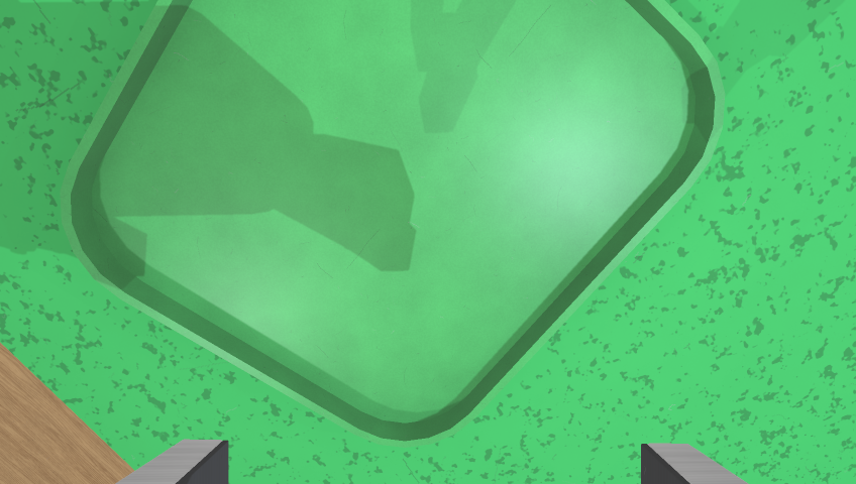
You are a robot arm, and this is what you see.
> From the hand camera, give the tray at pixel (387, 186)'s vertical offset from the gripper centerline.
8.4 centimetres up
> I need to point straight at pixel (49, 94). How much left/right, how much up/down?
16.9 centimetres left, 12.2 centimetres up
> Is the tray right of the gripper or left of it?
left
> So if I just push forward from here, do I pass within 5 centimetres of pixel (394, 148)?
no
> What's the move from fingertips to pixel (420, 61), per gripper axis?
0.6 centimetres left, 13.7 centimetres up, 9.2 centimetres forward
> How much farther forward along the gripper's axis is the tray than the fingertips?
approximately 10.9 centimetres
